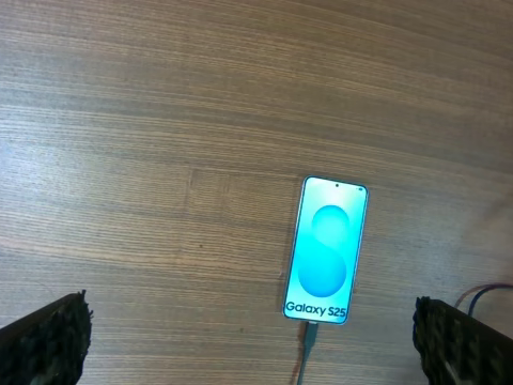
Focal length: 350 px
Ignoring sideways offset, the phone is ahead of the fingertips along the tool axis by 23 cm.
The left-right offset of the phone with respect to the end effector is 7 cm right.
